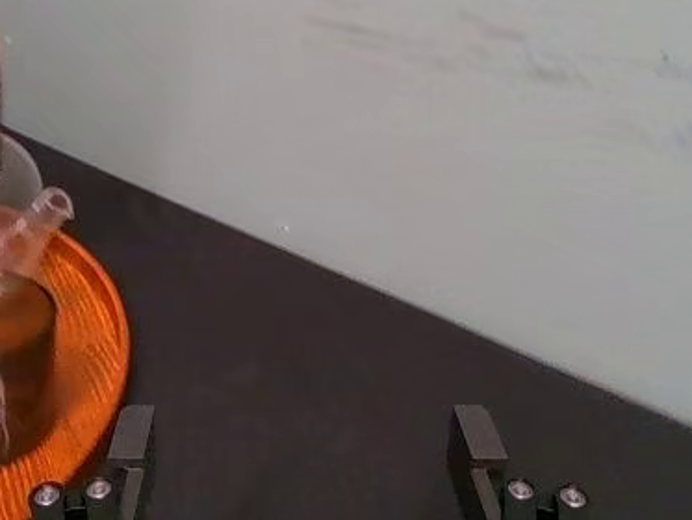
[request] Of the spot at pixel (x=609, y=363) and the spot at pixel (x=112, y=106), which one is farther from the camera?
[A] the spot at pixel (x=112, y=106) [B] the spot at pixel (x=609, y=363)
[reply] [A]
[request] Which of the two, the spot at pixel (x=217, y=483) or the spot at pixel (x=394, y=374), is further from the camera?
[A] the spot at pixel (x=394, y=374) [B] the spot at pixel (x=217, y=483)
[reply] [A]
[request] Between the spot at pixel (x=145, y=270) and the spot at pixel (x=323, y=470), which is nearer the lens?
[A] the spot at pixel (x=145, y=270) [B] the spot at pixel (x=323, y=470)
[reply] [B]
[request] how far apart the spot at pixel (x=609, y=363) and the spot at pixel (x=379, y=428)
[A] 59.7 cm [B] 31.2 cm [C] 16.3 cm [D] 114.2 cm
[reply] [C]
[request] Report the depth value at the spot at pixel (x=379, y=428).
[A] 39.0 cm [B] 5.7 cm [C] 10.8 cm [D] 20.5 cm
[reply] [A]
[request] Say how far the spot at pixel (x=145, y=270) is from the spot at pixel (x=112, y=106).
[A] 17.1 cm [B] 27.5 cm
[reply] [A]
